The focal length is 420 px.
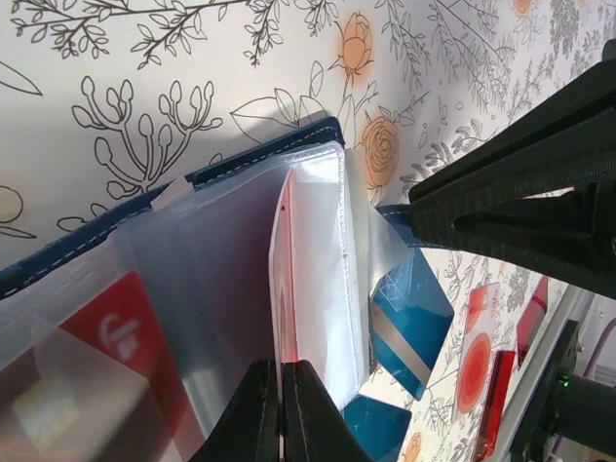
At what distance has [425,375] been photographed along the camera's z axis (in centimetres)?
22.5

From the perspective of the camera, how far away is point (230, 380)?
10.4cm

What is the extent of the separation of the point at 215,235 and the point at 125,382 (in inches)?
1.44

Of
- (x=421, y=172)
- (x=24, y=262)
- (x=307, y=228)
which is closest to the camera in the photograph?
(x=24, y=262)

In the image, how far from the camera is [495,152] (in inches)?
5.81

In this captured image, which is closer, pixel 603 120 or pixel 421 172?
pixel 603 120

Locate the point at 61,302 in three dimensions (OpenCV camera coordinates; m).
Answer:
(-0.046, 0.013, 0.075)

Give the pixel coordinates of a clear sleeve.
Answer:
(318, 261)

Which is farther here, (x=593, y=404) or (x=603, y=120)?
(x=593, y=404)

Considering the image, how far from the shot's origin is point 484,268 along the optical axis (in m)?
0.273

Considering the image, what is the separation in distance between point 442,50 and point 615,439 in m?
0.404

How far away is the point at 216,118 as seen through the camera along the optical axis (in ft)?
0.341

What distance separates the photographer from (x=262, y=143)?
116 millimetres

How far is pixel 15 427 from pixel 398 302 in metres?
0.152

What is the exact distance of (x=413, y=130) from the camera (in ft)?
0.590

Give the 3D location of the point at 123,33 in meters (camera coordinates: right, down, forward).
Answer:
(-0.038, -0.040, 0.083)

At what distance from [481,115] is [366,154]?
111 millimetres

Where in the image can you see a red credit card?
(285,242)

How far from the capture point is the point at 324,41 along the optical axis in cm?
13.0
